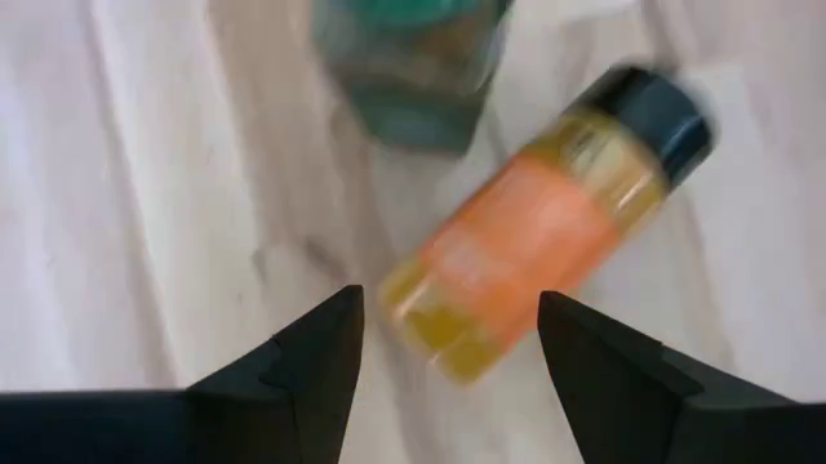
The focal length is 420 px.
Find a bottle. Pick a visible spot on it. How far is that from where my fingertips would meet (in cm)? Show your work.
Where the fingertips would meet: at (455, 306), depth ≈ 10.9 cm
Bottle: at (581, 187), depth ≈ 11.9 cm
Forward = object depth - fingertip depth = 11.9 - 10.9 = 1.0 cm
Right of the fingertips ≈ 3.7 cm
Down from the fingertips ≈ -3.2 cm
Straight-line distance = √(forward² + right² + down²) = √(1.0² + 3.7² + (-3.2)²) = 5.0 cm
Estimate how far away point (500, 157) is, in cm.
16.7
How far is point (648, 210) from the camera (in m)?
0.13
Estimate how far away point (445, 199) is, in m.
0.17
